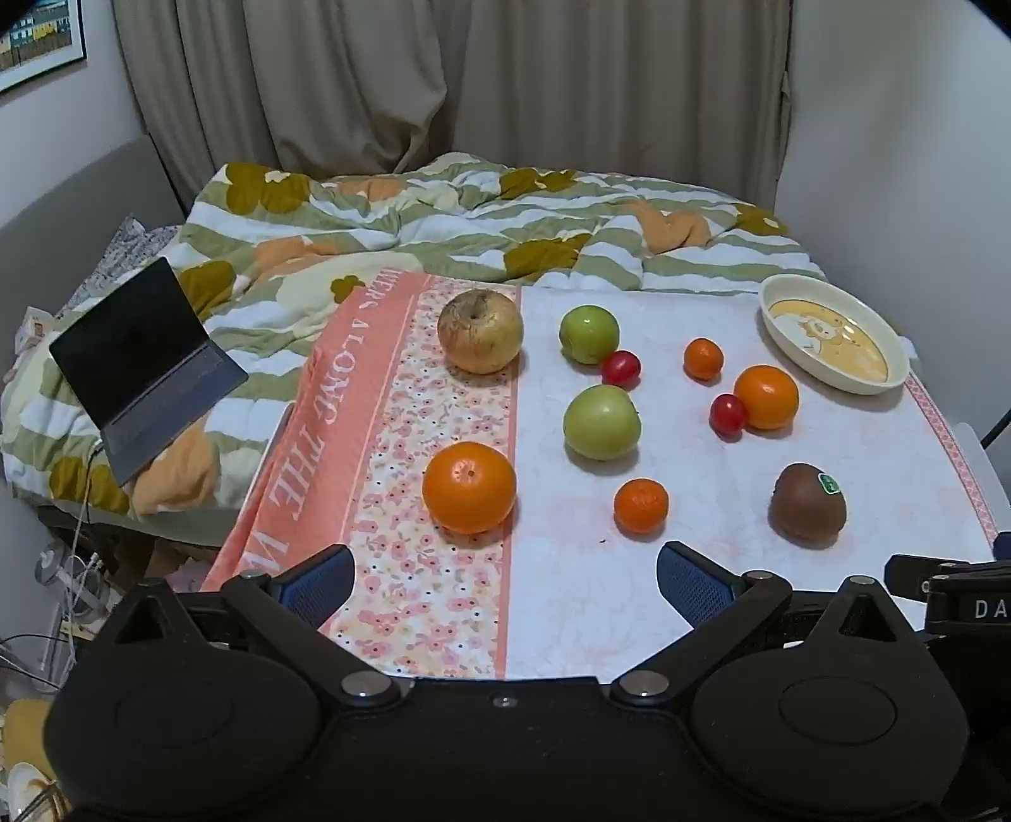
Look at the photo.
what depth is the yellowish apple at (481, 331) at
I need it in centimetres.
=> Roughly 36.5 centimetres.
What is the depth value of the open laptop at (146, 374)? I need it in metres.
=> Roughly 0.698 metres.
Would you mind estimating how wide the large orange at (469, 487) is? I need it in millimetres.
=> Roughly 58 millimetres.
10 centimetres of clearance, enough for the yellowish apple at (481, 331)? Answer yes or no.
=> Yes.
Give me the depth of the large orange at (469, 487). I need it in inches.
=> Roughly 11.0 inches.
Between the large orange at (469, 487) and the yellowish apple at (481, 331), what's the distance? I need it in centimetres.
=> Roughly 14.2 centimetres.
